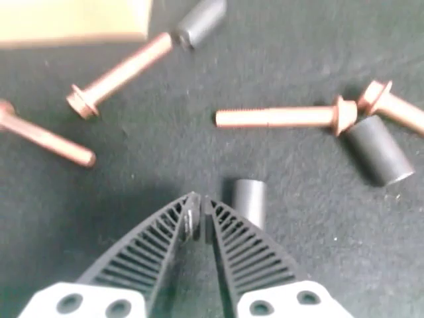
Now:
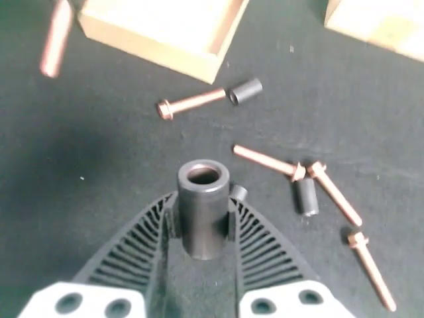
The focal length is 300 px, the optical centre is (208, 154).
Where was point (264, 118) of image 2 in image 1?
[249, 50]
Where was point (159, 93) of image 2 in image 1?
[69, 80]
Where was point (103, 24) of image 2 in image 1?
out of view
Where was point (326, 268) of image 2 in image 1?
out of view
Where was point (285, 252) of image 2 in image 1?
on the gripper
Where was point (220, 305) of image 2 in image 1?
out of view
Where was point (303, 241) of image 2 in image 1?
[402, 234]
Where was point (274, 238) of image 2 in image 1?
on the gripper
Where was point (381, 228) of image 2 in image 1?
out of view
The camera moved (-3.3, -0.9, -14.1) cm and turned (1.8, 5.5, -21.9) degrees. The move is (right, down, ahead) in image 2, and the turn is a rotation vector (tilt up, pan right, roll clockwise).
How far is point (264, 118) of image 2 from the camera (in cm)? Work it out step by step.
Match in image 1: (249, 50)
Lens distortion: small
Without the rotation = (249, 50) rotated by (-1.8, -5.5, 21.9) degrees = (254, 78)
Disparity in y = 78 - 118 = -40 px
Pixels from centre = 78 - 154 = -76 px
Depth = (focal length * move down - pixels from centre * move ahead) / disparity = (300 * (-0.9) - (-76) * (-14.1)) / (-40) = (-270 - 1071.6) / (-40) = -1341.6 / (-40) = 33.5 cm
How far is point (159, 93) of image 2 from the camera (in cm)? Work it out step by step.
Match in image 1: (69, 80)
Lens distortion: small
Without the rotation = (69, 80) rotated by (-1.8, -5.5, 21.9) degrees = (73, 33)
Disparity in x = 73 - 159 = -86 px
Pixels from centre = 73 - 208 = -135 px
Depth = (focal length * move right - pixels from centre * move ahead) / disparity = (300 * (-3.3) - (-135) * (-14.1)) / (-86) = (-990 - 1903.5) / (-86) = -2893.5 / (-86) = 33.6 cm
